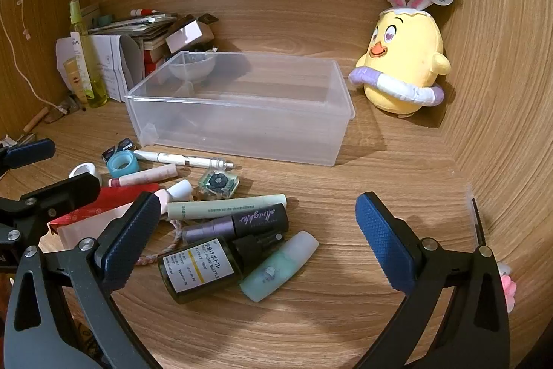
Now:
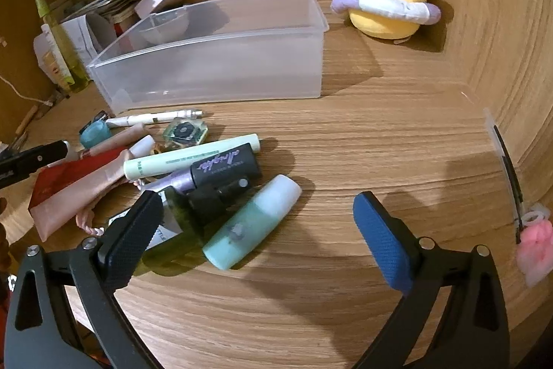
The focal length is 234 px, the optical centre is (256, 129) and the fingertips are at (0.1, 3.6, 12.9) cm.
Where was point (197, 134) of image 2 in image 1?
[231, 186]
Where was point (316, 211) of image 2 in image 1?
[326, 260]
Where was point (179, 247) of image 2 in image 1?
[220, 283]
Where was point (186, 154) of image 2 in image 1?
[225, 206]
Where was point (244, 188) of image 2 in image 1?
[278, 241]
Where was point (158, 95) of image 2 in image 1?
[186, 138]
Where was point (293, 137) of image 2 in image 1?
[311, 199]
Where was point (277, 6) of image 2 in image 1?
[302, 71]
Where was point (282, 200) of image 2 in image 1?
[304, 251]
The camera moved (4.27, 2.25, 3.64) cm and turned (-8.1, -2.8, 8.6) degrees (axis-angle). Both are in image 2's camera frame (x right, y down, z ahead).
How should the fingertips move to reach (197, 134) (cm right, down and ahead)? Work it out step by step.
In image 1: (231, 186)
Lens distortion: small
Corrected for the turn = (231, 186) rotated by (8.1, 2.8, -8.6) degrees = (249, 154)
Disparity in x = 249 - 197 = 52 px
Pixels from centre = 249 - 256 = -7 px
Depth = (focal length · move right - pixels from centre · move ahead) / disparity = (234 · 4.27 - (-7) · 3.64) / 52 = (999.18 - (-25.48)) / 52 = 1024.66 / 52 = 19.7 cm
Right of the camera ≈ -5.1 cm
Down from the camera ≈ 0.4 cm
Offset = (right, down, depth) - fingertips = (-5.1, 0.4, 19.7) - (0.1, 3.6, 12.9) = (-5.2, -3.2, 6.8) cm
Between the fingers? no
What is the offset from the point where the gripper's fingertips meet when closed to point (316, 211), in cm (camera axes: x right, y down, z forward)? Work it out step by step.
In image 1: (326, 260)
Lens distortion: too large to triangulate
Depth by eye ≈ 14.1 cm
Right of the camera ≈ 3.8 cm
Down from the camera ≈ 5.3 cm
Offset = (right, down, depth) - fingertips = (3.8, 5.3, 14.1) - (0.1, 3.6, 12.9) = (3.7, 1.7, 1.2) cm
Between the fingers? no
